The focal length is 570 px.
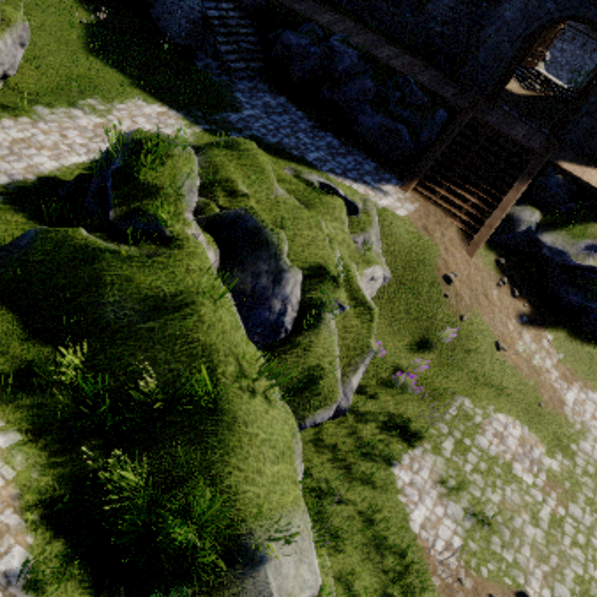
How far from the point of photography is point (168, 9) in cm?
2143

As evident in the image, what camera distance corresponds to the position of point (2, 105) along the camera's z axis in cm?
1338

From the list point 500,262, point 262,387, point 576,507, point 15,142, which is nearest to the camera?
point 262,387

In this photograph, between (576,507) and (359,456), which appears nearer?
(359,456)

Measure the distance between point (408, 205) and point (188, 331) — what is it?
13152 mm

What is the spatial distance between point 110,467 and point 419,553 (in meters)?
7.85

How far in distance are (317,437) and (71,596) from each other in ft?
25.5

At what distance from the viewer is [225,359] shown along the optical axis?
8275 mm

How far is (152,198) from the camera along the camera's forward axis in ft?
36.0

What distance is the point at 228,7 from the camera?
883 inches

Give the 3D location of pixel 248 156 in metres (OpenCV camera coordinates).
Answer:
(-1.45, -3.69, 15.42)

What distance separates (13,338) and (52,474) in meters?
2.37

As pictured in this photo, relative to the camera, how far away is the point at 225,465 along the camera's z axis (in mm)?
7426

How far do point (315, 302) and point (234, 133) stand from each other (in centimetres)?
775

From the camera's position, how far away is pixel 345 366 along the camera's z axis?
45.0 feet

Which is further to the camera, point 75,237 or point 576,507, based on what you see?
point 576,507

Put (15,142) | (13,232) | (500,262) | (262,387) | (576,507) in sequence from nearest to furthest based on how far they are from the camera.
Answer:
(262,387)
(13,232)
(15,142)
(576,507)
(500,262)

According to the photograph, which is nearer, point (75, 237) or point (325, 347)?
point (75, 237)

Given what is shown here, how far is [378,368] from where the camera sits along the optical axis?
16.1 meters

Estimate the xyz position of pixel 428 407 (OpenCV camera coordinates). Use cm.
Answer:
(341, 304, 1591)

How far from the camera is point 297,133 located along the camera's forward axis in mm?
20445

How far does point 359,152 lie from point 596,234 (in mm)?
8337

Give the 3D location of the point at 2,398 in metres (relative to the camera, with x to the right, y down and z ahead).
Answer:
(-4.13, 1.39, 7.24)
